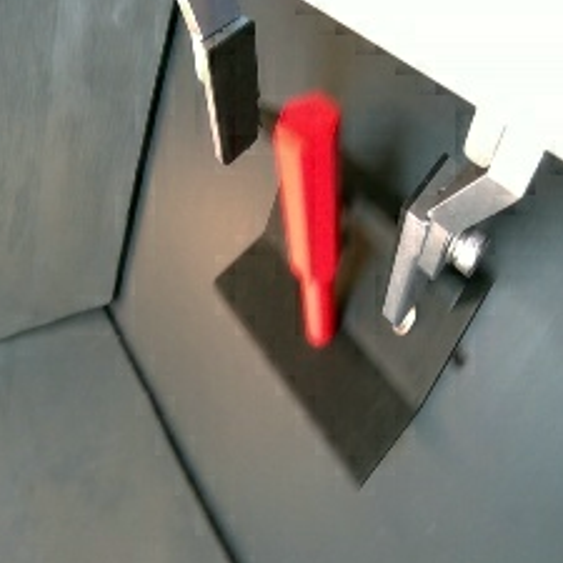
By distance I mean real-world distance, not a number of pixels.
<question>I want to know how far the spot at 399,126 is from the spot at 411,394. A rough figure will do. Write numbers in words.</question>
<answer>Ten centimetres</answer>
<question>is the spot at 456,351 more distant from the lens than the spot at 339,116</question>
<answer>Yes</answer>
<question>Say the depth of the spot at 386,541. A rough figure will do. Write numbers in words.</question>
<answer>Twenty-one centimetres</answer>
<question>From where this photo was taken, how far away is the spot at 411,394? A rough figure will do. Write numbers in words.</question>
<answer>Nineteen centimetres</answer>
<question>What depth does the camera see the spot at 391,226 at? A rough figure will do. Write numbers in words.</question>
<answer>Fifteen centimetres</answer>
